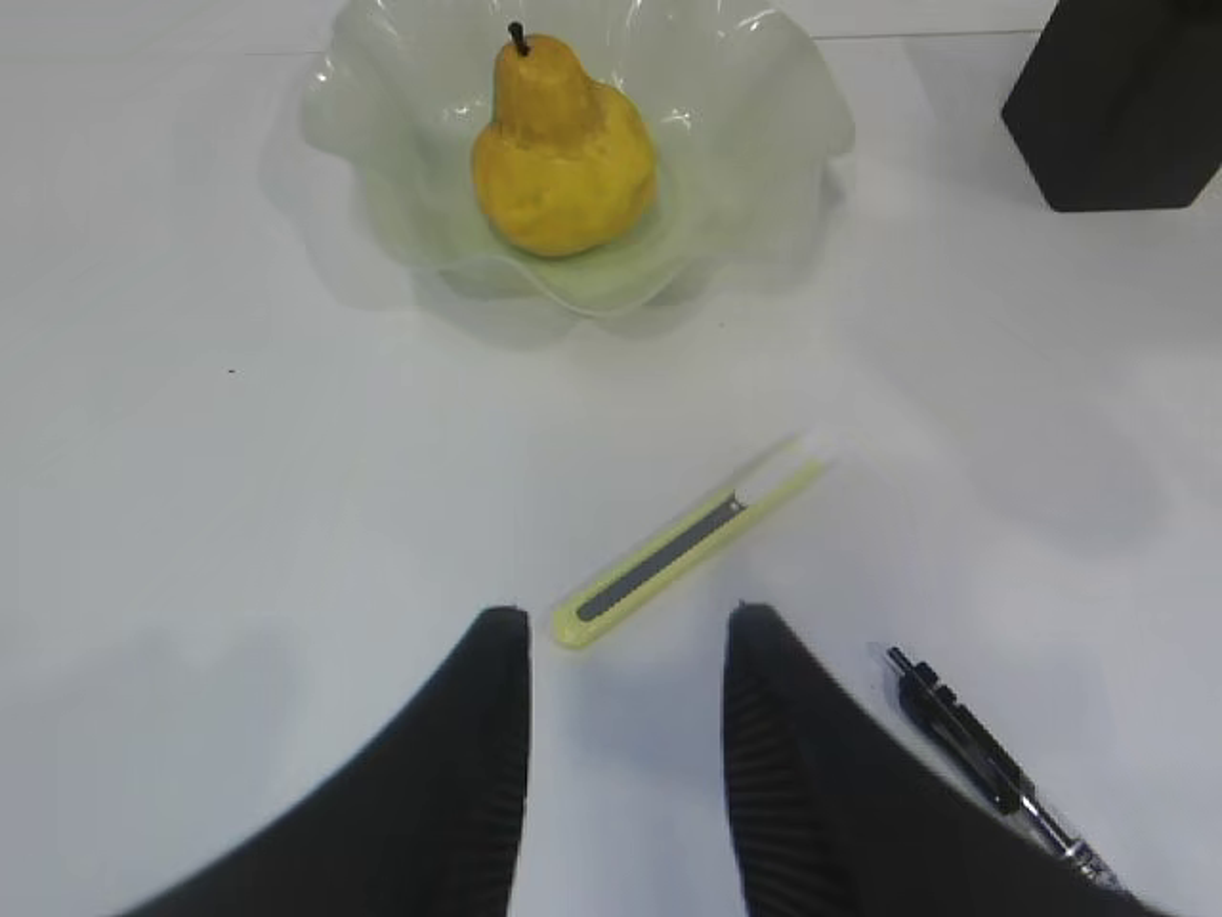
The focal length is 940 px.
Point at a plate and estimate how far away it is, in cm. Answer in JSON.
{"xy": [783, 113], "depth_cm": 40.4}
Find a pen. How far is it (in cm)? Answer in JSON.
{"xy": [984, 755], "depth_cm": 29.3}
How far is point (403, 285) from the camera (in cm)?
38.8
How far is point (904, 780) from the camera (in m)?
0.079
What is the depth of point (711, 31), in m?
0.430
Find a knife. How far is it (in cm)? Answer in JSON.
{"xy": [690, 547], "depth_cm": 32.5}
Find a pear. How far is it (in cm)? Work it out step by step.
Location: (558, 149)
Opposite edges: (542, 257), (590, 76)
Apparent size = √((590 − 542)² + (257 − 76)²) = 187 px
True size ≈ 7.2 cm
Distance = focal length × true size ÷ apparent size = 940 × 7.2 ÷ 187 = 36.2 cm
